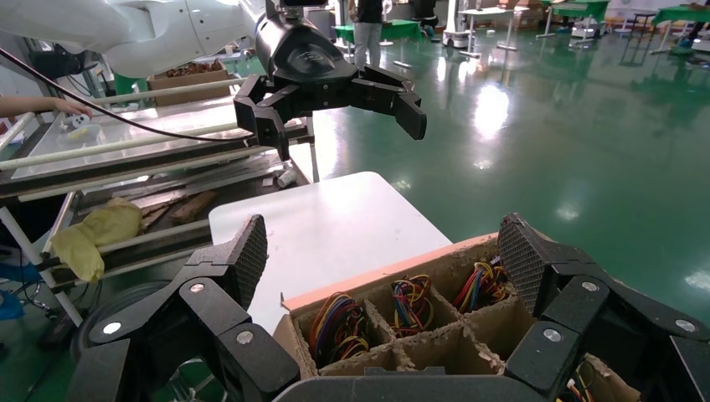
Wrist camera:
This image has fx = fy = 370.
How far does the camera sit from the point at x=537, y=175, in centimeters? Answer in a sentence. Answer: The point at x=537, y=175 appears at a camera distance of 281.8 cm.
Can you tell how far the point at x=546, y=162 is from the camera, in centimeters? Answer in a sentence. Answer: The camera sees the point at x=546, y=162 at a depth of 298.5 cm.
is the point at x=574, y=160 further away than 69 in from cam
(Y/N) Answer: Y
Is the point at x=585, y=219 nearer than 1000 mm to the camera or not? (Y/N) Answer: N
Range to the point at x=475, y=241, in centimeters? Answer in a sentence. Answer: The point at x=475, y=241 appears at a camera distance of 55.3 cm.
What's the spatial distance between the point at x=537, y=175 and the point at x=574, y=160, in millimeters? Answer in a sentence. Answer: distance from the point at x=537, y=175 to the point at x=574, y=160 is roughly 467 mm
